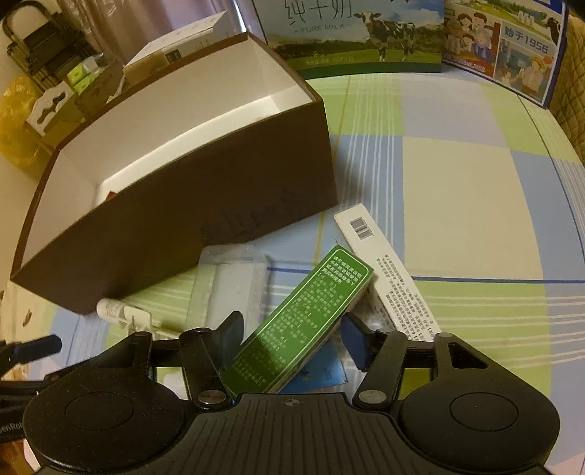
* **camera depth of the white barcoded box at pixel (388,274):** 17.7 cm
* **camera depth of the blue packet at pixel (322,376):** 18.9 cm
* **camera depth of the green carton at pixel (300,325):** 13.7 cm
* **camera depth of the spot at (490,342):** 16.8 cm
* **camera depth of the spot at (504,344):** 16.3 cm
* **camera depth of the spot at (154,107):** 32.1 cm
